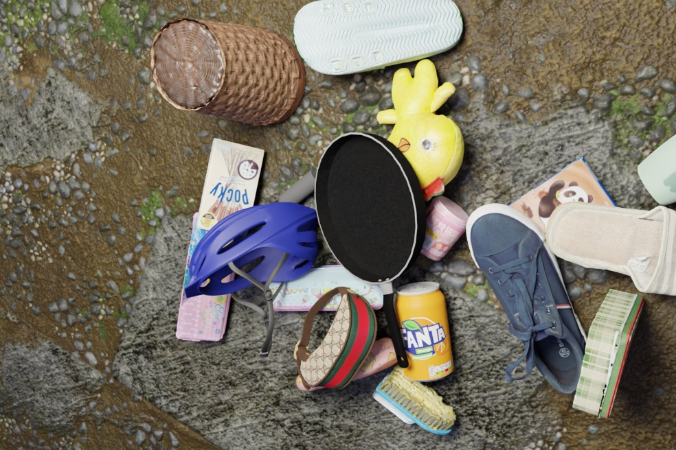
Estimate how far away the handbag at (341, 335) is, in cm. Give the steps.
Opposite edges: (337, 287), (337, 388)
Real size ≈ 15.8 cm
Apparent size = 388 - 287 = 101 px
Focal length ≈ 630 px
Distance = focal length × real size / apparent size = 630 × 15.8 / 101 = 98.6 cm
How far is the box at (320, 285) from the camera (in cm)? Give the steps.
Opposite edges: (274, 300), (383, 298)
Real size ≈ 18.1 cm
Apparent size = √((383 - 274)² + (300 - 298)²) = 109 px
Distance = focal length × real size / apparent size = 630 × 18.1 / 109 = 104.6 cm
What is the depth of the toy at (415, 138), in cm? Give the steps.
Opposite edges: (395, 72), (457, 173)
Real size ≈ 17.2 cm
Apparent size = √((457 - 395)² + (173 - 72)²) = 119 px
Distance = focal length × real size / apparent size = 630 × 17.2 / 119 = 91.1 cm
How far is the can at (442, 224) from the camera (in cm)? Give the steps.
Opposite edges: (448, 198), (434, 261)
Real size ≈ 9.5 cm
Apparent size = √((448 - 434)² + (261 - 198)²) = 65 px
Distance = focal length × real size / apparent size = 630 × 9.5 / 65 = 92.1 cm
